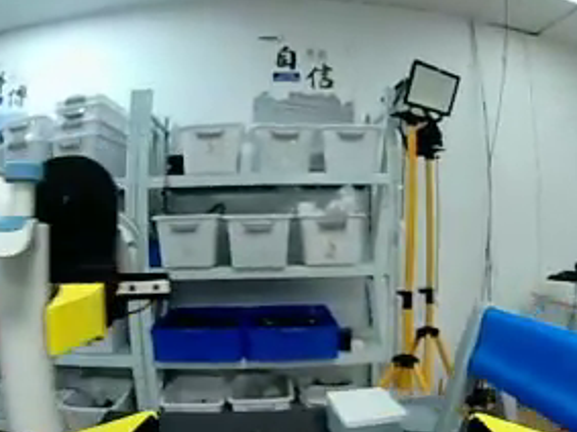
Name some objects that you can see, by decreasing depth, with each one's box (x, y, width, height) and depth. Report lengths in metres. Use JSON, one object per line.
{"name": "white storage bin", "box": [228, 373, 66, 39], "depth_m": 2.194}
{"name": "white storage bin", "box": [161, 375, 67, 39], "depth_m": 2.070}
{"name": "white storage bin", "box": [322, 124, 61, 51], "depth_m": 1.940}
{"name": "white storage bin", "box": [251, 126, 63, 47], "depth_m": 1.918}
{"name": "yellow tripod", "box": [379, 120, 74, 273], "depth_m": 1.893}
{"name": "white storage bin", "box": [300, 212, 69, 55], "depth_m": 1.891}
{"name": "white storage bin", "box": [51, 128, 75, 49], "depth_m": 1.889}
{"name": "blue storage bin", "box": [245, 306, 95, 57], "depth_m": 1.862}
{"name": "white storage bin", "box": [175, 124, 70, 51], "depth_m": 1.844}
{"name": "white storage bin", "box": [59, 377, 74, 55], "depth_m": 1.835}
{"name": "white storage bin", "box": [222, 214, 70, 55], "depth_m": 1.833}
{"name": "blue storage bin", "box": [151, 308, 94, 55], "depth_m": 1.826}
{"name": "white storage bin", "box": [155, 214, 65, 55], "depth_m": 1.818}

